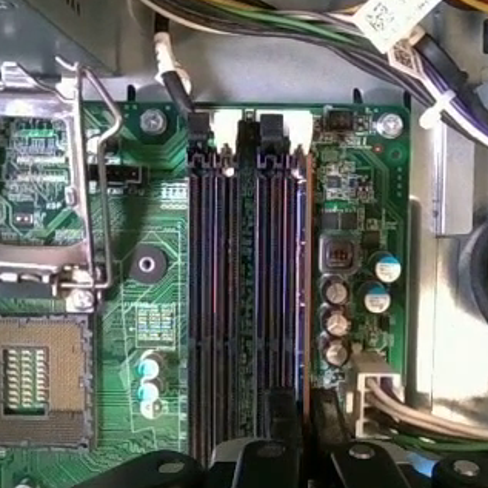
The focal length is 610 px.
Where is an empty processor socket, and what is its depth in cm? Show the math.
Location: (20, 376)
Edges: (25, 319), (25, 445)
Span in the image = 445 - 319 = 126 px
Actual span ~ 4.0 cm
Distance from the camera = focal length * actual span / span in the image = 610 * 4.0 / 126 = 19.4 cm
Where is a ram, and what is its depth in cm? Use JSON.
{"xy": [304, 260], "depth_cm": 17.3}
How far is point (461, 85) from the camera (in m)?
0.17
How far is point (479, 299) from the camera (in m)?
0.19
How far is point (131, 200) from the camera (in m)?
0.19
